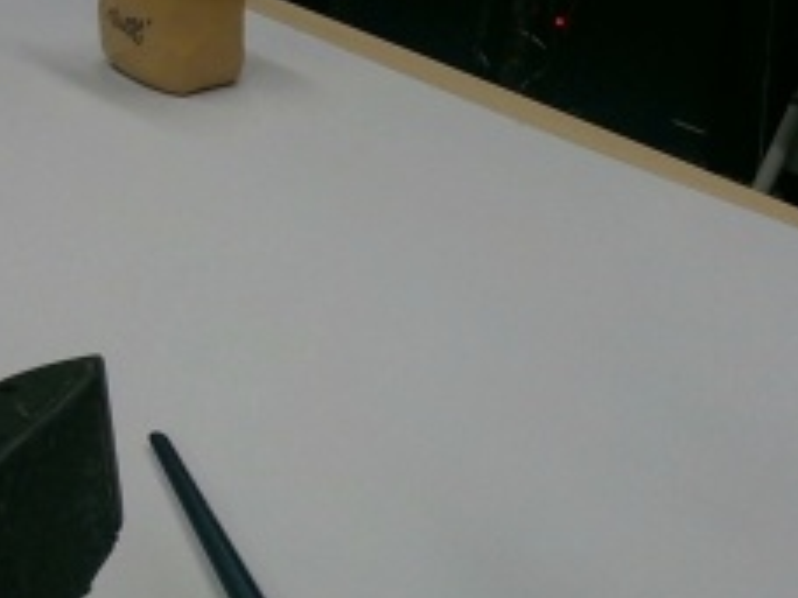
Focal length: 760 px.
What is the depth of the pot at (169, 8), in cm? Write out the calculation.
Real span: about 7.9 cm
Edge pixels: (99, 5), (243, 5)
Apparent span = 243 - 99 = 144 px
Distance = focal length * real span / apparent span = 760 * 7.9 / 144 = 41.7 cm
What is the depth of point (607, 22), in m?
1.895
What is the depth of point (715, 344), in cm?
31.2
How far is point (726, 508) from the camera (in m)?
0.239
